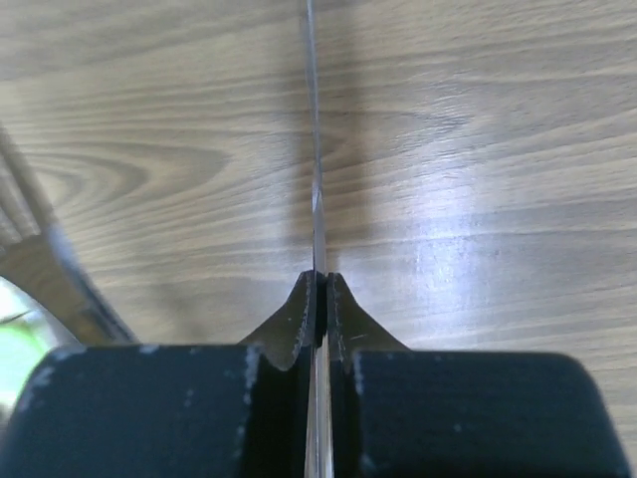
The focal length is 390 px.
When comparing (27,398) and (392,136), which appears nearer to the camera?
(27,398)

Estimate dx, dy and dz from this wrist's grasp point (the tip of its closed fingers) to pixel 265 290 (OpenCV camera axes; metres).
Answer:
(-0.024, 0.005, 0.024)

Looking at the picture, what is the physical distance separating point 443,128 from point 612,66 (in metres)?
0.055

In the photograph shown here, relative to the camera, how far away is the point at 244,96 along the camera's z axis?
5.53 inches

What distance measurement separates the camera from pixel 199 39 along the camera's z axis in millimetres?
134

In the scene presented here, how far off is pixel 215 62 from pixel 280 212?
59 millimetres

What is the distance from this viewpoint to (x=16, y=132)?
15.6 centimetres

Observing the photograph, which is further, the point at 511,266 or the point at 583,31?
the point at 511,266

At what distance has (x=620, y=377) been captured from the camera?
17.4 cm

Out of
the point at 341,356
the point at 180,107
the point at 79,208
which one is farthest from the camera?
the point at 79,208

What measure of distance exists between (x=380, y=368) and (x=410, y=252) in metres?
0.129

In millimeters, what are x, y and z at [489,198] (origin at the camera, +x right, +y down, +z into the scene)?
(62, -16, 146)

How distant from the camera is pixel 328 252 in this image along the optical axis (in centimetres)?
16.2

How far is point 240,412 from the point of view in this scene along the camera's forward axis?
1.24 inches

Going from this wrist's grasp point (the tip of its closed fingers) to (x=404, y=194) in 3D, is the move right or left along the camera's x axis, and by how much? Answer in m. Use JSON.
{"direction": "right", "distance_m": 0.032}

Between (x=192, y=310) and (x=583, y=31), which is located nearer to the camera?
(x=583, y=31)

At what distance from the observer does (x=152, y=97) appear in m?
0.144

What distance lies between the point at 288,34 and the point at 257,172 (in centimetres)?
5.0

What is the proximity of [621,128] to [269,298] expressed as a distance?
0.485 ft

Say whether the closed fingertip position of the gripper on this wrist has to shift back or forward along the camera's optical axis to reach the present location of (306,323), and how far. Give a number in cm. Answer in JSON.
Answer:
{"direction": "back", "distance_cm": 5.5}

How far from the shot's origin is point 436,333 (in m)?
0.174

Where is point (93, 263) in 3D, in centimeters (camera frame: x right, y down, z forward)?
(-10.6, 1.0, 17.8)

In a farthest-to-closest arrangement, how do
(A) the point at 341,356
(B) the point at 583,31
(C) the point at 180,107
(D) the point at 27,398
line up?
(C) the point at 180,107
(B) the point at 583,31
(A) the point at 341,356
(D) the point at 27,398

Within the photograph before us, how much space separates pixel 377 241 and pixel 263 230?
1.86 inches

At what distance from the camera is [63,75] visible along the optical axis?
0.474ft

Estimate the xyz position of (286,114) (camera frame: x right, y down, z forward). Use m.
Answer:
(-0.013, -0.046, 0.141)

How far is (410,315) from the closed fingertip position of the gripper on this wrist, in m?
0.048
